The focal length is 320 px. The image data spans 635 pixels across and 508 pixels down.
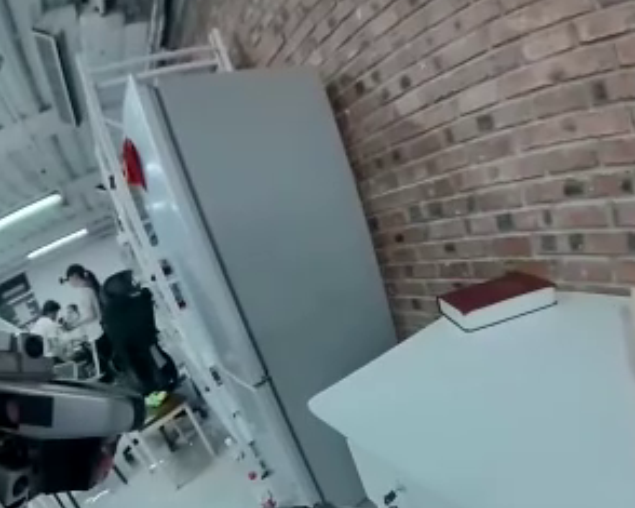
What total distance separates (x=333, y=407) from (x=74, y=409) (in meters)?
0.461

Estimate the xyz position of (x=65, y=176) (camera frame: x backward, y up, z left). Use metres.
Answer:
(-4.111, 1.289, 3.489)

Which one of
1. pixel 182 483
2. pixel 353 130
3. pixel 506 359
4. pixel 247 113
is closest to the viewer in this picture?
pixel 506 359

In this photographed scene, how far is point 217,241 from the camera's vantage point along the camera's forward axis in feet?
2.931

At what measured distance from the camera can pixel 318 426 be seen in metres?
1.002

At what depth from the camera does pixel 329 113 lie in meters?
1.134

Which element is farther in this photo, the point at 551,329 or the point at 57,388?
the point at 551,329

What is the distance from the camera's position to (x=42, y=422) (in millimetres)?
158

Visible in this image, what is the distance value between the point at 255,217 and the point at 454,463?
2.628 ft

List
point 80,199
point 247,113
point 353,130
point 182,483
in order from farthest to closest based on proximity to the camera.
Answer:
point 80,199 → point 182,483 → point 353,130 → point 247,113

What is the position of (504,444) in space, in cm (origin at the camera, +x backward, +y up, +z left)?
(-33.6, -22.6, -24.2)

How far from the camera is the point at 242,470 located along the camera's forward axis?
4.659ft

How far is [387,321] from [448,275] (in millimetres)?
295

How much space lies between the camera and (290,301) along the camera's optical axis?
0.994 metres

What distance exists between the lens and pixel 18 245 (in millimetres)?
3783

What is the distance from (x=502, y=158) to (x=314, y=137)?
56.8cm

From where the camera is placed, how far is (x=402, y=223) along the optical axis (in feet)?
3.703

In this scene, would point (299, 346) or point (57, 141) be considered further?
point (57, 141)

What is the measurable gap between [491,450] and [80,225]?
5.410 meters

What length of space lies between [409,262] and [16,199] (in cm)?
513.7

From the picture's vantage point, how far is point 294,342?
987 millimetres

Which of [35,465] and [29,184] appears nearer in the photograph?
[35,465]

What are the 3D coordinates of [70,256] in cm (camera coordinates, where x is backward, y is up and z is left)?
(-417.6, 15.3, 354.9)
